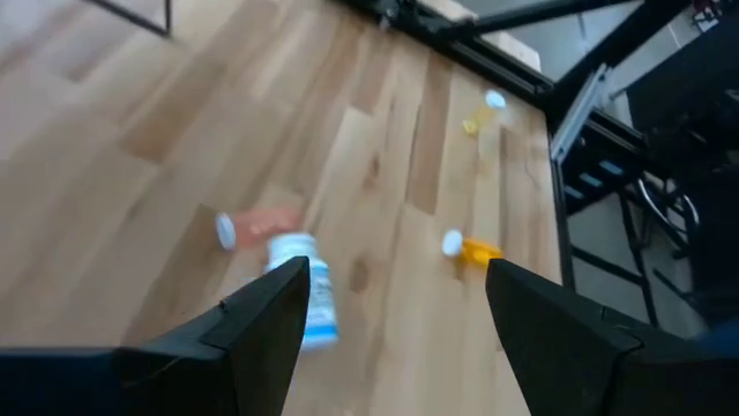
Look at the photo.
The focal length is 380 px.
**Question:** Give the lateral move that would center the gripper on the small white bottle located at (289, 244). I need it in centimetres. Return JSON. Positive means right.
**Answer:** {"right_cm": -7.5}

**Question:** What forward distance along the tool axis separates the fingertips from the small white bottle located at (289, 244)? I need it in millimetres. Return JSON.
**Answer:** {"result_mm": 169}

